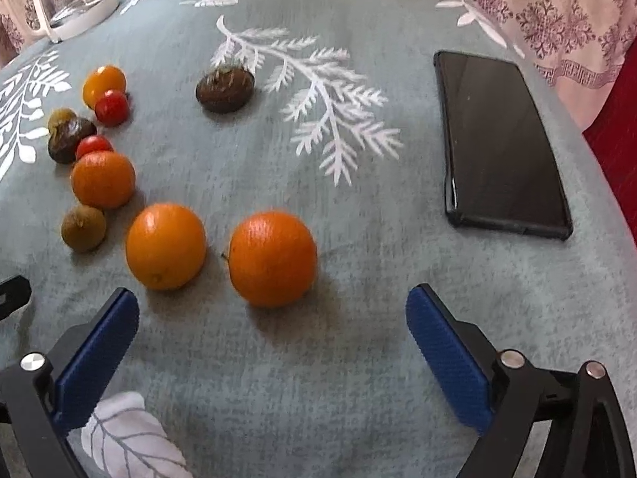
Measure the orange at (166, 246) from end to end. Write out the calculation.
Physical size ≈ 3.9 cm
Edge pixels: (166, 203), (166, 290)
Apparent size = 290 - 203 = 87 px
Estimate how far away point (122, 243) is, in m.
0.173
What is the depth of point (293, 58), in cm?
26.6
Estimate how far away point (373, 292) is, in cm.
13.6
